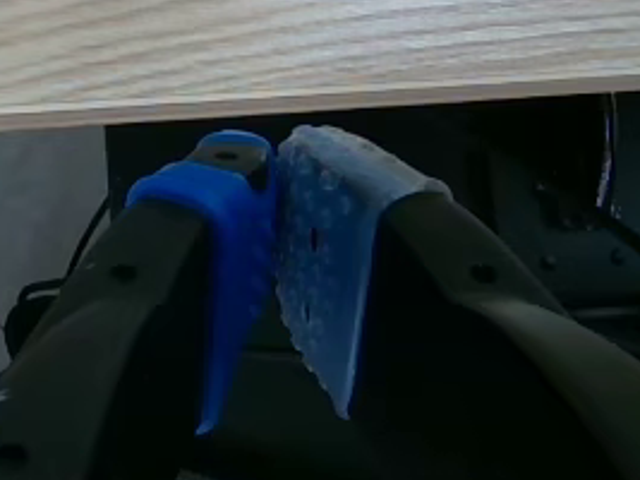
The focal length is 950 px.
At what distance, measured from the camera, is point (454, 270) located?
0.094 meters

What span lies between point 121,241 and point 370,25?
84 millimetres

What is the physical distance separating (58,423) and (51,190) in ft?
2.714

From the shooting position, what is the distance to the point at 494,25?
0.170 metres

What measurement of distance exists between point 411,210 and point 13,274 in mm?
808

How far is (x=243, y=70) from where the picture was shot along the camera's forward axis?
160mm

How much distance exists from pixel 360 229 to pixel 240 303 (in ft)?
0.068

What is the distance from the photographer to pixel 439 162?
1.328 feet

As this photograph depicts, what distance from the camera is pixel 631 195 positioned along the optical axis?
0.414 meters

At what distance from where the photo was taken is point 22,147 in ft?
2.812

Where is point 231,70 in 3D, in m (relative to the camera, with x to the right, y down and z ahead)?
(-0.015, -0.029, 0.160)

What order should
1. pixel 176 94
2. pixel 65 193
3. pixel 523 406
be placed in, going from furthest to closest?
pixel 65 193 → pixel 176 94 → pixel 523 406

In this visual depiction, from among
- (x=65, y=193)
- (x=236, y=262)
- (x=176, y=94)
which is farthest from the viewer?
(x=65, y=193)

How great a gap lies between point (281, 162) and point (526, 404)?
0.184ft

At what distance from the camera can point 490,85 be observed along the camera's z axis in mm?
170

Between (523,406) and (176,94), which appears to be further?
(176,94)

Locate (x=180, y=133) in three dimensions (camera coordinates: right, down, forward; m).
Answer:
(-0.057, -0.044, 0.383)

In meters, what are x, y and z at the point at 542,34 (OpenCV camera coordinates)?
(0.040, -0.037, 0.172)

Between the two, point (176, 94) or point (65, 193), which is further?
point (65, 193)

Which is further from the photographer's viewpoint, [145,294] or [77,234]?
[77,234]

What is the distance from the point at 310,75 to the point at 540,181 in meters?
0.260

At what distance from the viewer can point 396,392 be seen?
4.08 inches

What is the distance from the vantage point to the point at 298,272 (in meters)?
0.127
